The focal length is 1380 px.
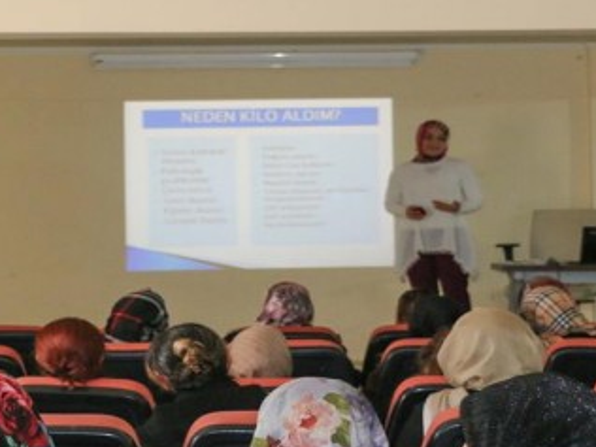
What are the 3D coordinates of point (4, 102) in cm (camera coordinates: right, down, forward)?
(-205, -84, 968)

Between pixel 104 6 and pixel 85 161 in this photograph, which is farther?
pixel 85 161

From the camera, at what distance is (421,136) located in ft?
26.2

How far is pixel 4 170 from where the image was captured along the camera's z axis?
973 centimetres

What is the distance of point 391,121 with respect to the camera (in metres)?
9.63

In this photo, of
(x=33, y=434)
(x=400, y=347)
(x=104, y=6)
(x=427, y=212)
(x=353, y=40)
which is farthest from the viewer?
(x=353, y=40)

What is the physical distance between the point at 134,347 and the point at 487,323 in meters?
1.50

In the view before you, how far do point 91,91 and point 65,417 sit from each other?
6.97m

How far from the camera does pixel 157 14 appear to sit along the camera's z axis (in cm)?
600

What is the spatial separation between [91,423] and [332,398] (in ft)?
1.89

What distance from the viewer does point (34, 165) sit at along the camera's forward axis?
9.72 metres

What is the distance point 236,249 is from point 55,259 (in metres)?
1.30

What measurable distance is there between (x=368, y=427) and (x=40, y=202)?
7462mm

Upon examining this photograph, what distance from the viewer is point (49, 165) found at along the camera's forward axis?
9716 mm

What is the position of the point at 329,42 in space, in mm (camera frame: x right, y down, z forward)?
(214, -1245, 9480)

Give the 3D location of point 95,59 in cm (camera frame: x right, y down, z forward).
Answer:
(-140, -114, 958)

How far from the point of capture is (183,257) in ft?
31.7

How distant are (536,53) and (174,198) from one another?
9.10ft

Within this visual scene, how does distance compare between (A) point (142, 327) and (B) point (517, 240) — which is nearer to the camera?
(A) point (142, 327)

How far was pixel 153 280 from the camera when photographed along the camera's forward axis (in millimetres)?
9770

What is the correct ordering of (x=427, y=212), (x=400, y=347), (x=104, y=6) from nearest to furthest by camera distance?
(x=400, y=347), (x=104, y=6), (x=427, y=212)

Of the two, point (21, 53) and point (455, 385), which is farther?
point (21, 53)

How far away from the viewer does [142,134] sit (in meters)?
9.65
